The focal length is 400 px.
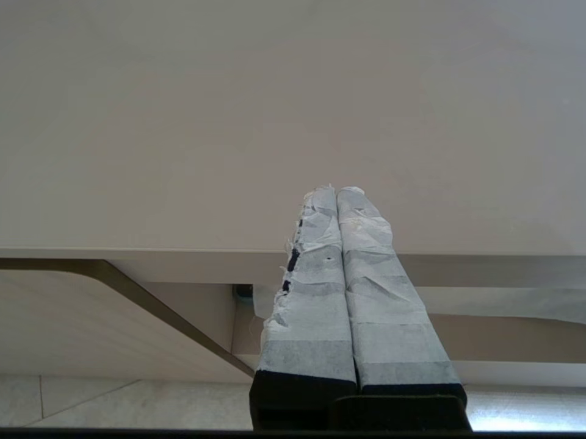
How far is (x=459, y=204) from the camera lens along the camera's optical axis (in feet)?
0.799

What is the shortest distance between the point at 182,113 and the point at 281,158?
8.3 cm

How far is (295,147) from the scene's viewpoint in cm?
27.0

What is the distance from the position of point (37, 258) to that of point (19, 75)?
0.158 meters

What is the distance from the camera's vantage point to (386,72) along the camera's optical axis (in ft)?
0.982

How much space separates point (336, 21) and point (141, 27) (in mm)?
163

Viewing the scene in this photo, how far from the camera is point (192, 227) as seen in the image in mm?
244

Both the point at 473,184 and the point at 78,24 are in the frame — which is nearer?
the point at 473,184

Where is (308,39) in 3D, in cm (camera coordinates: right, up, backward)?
(1.3, 14.4, -32.0)

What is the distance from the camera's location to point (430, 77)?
29.5cm

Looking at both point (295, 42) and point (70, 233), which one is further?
point (295, 42)

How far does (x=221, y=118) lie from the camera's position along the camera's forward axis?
0.933 feet

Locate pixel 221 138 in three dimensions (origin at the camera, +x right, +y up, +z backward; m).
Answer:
(-0.049, 0.056, -0.276)

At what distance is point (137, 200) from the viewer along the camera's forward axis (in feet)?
0.838

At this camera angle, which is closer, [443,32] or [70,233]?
[70,233]

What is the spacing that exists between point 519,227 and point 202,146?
0.687 ft

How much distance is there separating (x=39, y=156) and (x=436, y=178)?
0.267m

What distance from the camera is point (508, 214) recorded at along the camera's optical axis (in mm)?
239

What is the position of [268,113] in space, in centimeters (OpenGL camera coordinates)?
(-1.7, 7.6, -28.5)

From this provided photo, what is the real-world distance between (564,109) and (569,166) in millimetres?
50

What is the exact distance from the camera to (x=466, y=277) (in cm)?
24.7
